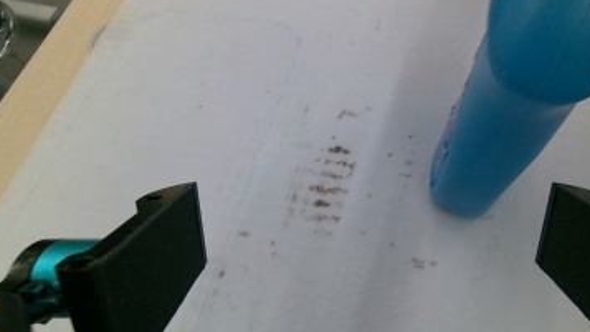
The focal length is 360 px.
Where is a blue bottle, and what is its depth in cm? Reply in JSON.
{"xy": [566, 35], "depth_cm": 10.7}
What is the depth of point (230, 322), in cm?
23.9
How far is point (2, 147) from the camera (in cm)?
32.9
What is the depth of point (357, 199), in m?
0.263
